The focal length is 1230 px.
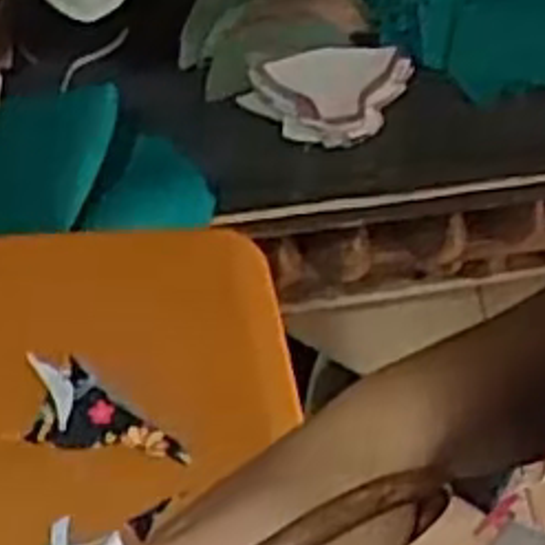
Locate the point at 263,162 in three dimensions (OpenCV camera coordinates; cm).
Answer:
(-0.6, -7.2, 81.0)

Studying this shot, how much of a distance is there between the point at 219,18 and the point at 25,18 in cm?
12.8

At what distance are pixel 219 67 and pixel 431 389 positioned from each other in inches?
19.80

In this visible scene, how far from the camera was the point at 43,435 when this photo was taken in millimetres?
616

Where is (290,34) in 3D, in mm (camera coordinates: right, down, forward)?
(12, -160, 829)

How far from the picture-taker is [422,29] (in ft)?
2.767

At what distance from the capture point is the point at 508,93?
83.9 centimetres

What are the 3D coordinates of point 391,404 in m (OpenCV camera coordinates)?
(0.034, 0.038, 0.354)

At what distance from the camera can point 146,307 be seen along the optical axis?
25.82 inches

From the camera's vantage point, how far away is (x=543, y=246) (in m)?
1.069

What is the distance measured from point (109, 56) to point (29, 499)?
14.15 inches

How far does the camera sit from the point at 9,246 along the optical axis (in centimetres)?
65.8

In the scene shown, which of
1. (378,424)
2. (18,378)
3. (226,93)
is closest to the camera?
(378,424)

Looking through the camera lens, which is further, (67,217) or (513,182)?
(513,182)

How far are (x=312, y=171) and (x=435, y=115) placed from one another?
9.3 cm

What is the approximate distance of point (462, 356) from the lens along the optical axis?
374 mm

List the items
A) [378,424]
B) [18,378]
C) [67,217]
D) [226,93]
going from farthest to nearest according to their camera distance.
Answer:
[226,93] → [67,217] → [18,378] → [378,424]

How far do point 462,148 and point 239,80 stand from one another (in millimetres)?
156

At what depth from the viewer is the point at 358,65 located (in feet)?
2.653

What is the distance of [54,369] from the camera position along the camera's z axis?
0.634 m

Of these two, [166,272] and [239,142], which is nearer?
[166,272]

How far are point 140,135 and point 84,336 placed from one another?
0.700 ft

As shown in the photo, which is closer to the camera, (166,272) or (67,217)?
(166,272)
